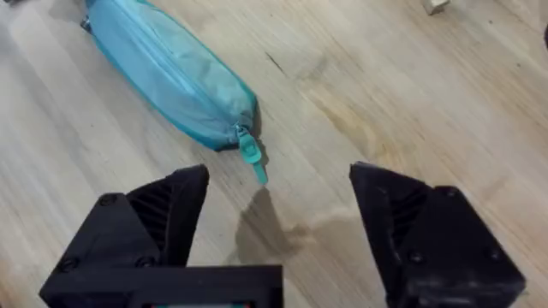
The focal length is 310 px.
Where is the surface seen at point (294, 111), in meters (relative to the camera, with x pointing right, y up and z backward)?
(0.017, 0.041, -0.337)

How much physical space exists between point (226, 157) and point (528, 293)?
31.1cm

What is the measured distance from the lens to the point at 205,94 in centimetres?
26.4

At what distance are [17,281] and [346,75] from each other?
427mm

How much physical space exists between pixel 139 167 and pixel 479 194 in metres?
0.352

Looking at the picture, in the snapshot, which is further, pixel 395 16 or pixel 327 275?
pixel 395 16

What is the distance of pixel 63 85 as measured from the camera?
14.99 inches

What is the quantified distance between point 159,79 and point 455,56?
297 millimetres

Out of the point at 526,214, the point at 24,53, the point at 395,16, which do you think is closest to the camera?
the point at 526,214

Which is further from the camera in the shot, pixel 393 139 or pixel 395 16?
pixel 395 16

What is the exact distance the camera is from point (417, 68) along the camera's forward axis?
1.077 feet

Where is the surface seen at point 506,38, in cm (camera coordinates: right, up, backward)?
(23.6, 11.5, -32.2)

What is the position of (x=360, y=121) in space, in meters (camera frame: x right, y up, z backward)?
(0.086, 0.030, -0.326)

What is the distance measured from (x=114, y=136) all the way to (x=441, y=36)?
14.87 inches

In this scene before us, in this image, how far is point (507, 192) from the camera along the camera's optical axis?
0.975 ft

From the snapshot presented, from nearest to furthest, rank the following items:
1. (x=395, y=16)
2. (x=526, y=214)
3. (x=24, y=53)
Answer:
(x=526, y=214)
(x=395, y=16)
(x=24, y=53)

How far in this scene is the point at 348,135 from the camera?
1.068 ft

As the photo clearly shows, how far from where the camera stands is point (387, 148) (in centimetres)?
31.8

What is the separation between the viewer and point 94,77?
0.377m

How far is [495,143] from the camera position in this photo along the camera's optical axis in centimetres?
30.6

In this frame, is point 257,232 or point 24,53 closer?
point 257,232

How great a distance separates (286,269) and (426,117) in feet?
0.684

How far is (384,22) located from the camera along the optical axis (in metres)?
0.341
